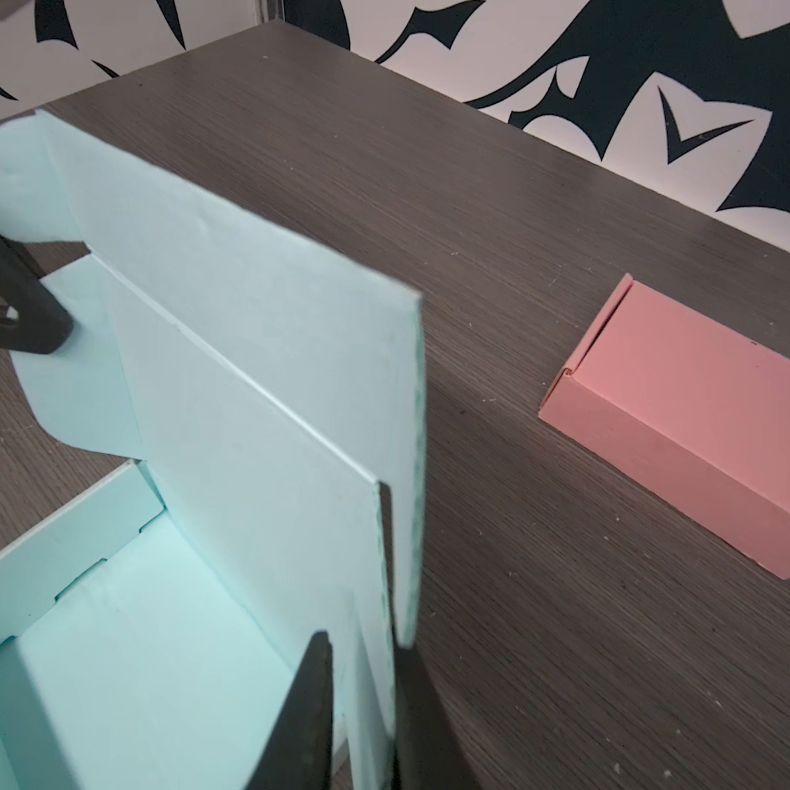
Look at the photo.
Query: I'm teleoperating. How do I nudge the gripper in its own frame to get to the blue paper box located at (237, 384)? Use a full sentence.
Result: The TCP reaches the blue paper box located at (237, 384) after a tool-frame translation of 31 mm to the left, 45 mm up and 30 mm forward.
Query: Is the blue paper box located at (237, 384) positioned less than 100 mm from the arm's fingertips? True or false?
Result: true
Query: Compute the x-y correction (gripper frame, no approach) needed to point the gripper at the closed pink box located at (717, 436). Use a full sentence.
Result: The in-plane displacement from the gripper axis to the closed pink box located at (717, 436) amounts to 184 mm to the right and 33 mm down.
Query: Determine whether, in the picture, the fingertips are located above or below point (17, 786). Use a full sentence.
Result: The fingertips appear above point (17, 786) in the picture.
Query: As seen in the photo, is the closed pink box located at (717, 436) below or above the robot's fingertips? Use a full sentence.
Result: The closed pink box located at (717, 436) appears above the robot's fingertips in the photo.
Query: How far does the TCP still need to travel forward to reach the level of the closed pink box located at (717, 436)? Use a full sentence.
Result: The axial distance from the jaws to the closed pink box located at (717, 436) is 140 mm.
